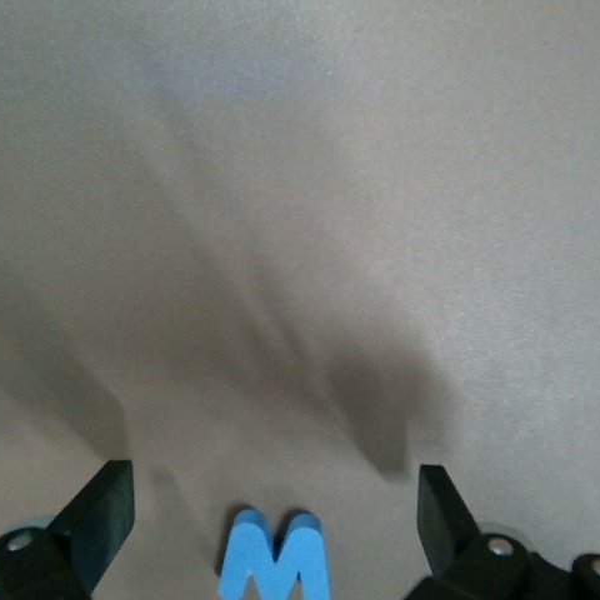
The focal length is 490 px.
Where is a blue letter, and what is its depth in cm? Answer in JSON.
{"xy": [249, 556], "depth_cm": 16.1}
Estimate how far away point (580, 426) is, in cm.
15.5
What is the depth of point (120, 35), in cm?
13.6
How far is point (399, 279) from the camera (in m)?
0.148
